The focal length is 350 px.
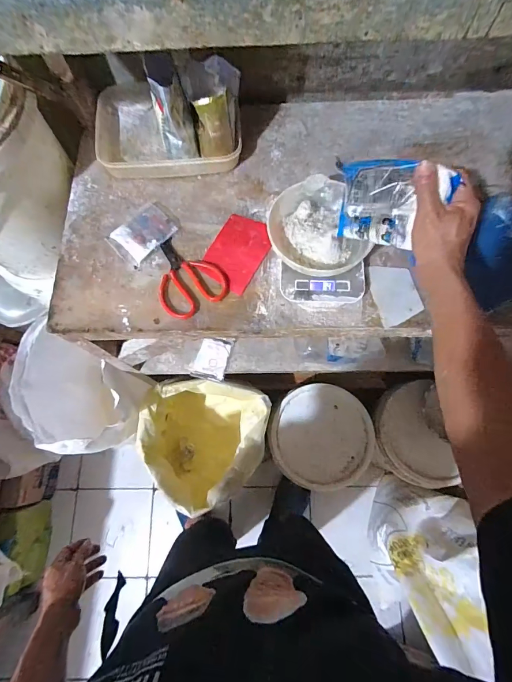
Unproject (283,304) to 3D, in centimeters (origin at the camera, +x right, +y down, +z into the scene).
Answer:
(4.8, -6.3, 59.8)

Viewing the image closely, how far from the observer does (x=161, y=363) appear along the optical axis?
923 mm

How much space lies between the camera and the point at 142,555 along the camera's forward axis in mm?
1308

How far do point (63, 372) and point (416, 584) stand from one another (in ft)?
3.787

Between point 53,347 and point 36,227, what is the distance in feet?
1.238

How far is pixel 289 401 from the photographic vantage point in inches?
43.34

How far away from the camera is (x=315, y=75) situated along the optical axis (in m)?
0.697

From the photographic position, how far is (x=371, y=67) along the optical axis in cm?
67.7

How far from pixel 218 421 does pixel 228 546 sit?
402 mm

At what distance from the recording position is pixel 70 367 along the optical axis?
1.012 m

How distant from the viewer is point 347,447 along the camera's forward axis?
105.8cm

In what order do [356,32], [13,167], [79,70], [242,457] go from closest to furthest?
[356,32] < [13,167] < [79,70] < [242,457]

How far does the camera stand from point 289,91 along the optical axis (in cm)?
72.5

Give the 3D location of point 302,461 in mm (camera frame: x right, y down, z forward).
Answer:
(142, 363, 1048)

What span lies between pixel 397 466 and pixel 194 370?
661 mm

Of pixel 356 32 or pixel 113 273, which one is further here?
pixel 113 273

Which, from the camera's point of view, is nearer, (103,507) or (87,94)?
(87,94)

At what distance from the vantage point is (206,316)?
597 millimetres

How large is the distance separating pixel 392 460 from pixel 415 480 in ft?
0.250

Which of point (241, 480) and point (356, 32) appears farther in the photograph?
point (241, 480)

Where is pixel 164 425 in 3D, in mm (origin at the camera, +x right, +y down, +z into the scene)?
(-313, 292, 1190)

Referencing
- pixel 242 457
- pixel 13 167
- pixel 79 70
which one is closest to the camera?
pixel 13 167

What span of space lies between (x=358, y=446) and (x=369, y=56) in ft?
3.140
